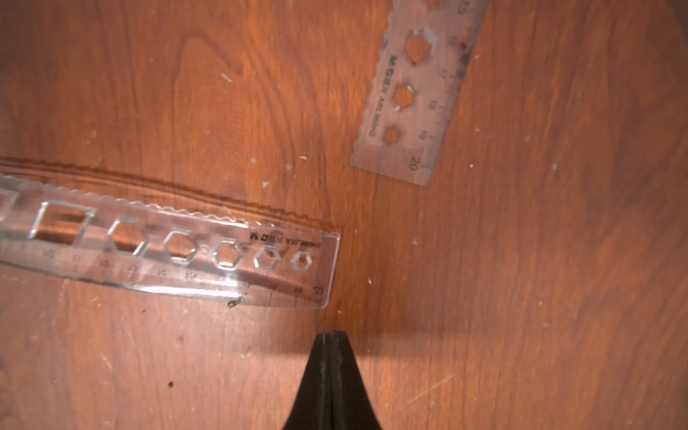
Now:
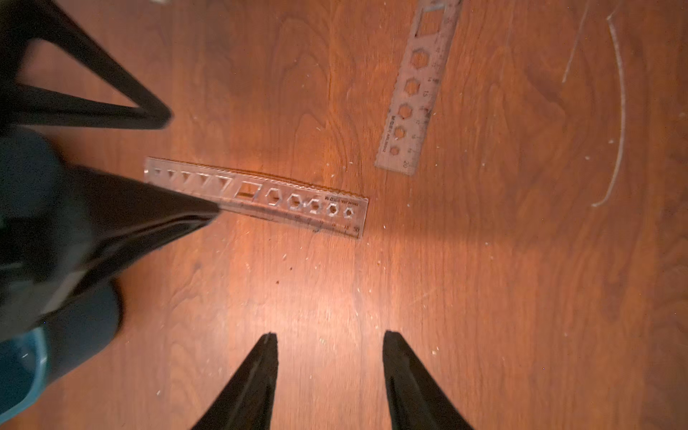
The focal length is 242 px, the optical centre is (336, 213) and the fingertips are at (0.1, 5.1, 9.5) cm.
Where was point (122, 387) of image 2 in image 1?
out of view
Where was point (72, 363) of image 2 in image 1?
out of view
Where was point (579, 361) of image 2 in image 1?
out of view
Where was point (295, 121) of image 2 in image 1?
[169, 56]
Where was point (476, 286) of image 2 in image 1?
[516, 368]
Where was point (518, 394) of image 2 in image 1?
out of view
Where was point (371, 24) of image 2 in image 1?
out of view
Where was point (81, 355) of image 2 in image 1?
out of view
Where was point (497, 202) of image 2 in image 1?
[567, 236]
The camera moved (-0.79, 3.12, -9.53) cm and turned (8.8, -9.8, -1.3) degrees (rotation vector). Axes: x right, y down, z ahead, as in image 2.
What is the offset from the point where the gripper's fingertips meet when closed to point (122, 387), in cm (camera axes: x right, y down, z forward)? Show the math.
Same point in image 1: out of view, so can't triangulate
Depth ≈ 23.1 cm
Right of the camera ≈ -20.5 cm
Down from the camera ≈ 15.6 cm
From the fingertips = (right, down, depth) − fingertips = (-20.5, 15.6, 23.1) − (0.1, 5.1, 9.5) = (-20.6, 10.5, 13.6) cm
Would closing now pinch that exact spot? no
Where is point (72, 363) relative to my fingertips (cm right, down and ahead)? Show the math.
Same point in image 1: out of view, so can't triangulate
Depth ≈ 19.7 cm
Right of the camera ≈ -21.6 cm
Down from the camera ≈ 11.5 cm
From the fingertips = (right, down, depth) − fingertips = (-21.6, 11.5, 19.7) − (0.1, 5.1, 9.5) = (-21.7, 6.4, 10.2) cm
Would closing now pinch that exact spot? no
